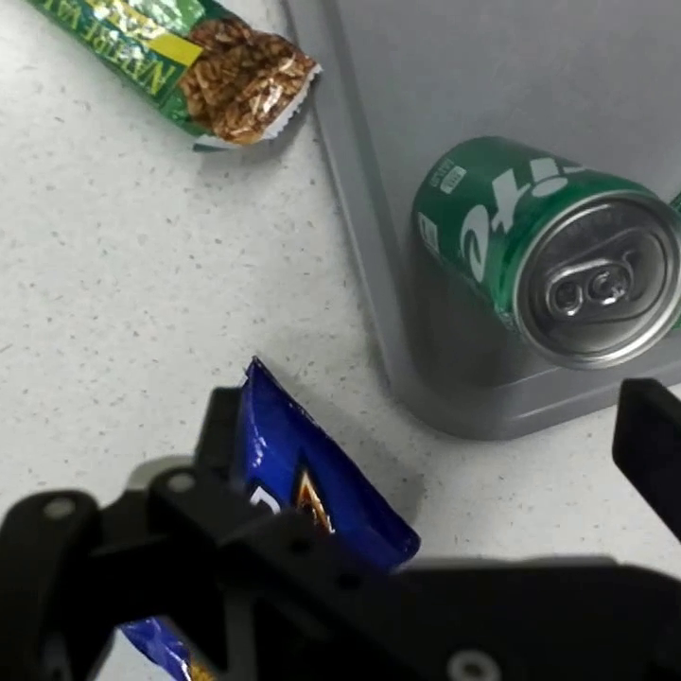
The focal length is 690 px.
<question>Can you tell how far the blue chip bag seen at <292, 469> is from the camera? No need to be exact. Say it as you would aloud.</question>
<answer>Two hundred eighty-seven millimetres.</answer>
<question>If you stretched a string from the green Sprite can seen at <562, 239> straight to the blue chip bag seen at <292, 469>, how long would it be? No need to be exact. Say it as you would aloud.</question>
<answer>One hundred forty-eight millimetres.</answer>
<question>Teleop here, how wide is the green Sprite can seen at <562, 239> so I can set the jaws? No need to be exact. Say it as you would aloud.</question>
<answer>Fifty millimetres.</answer>
